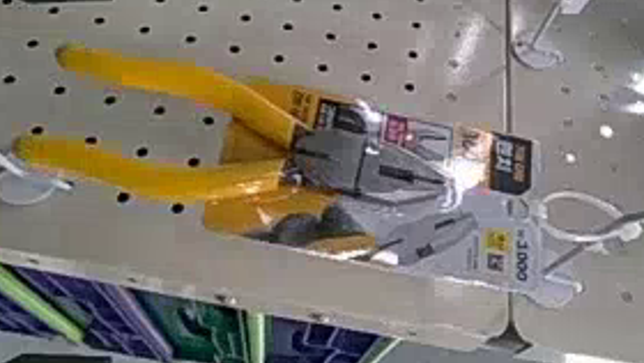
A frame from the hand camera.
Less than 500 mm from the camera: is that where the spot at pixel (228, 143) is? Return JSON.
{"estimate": true}
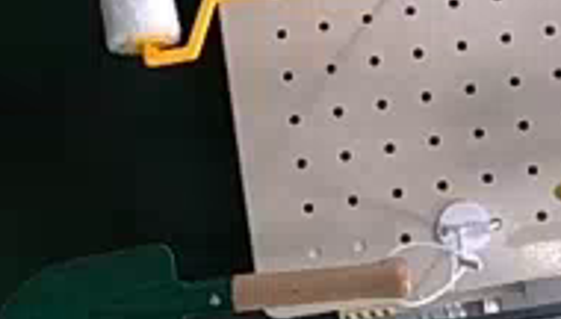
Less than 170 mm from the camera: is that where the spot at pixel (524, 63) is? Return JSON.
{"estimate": false}
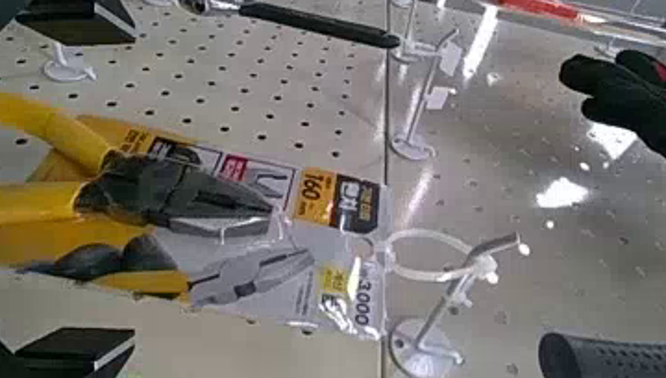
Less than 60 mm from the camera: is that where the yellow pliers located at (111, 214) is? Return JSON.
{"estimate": false}
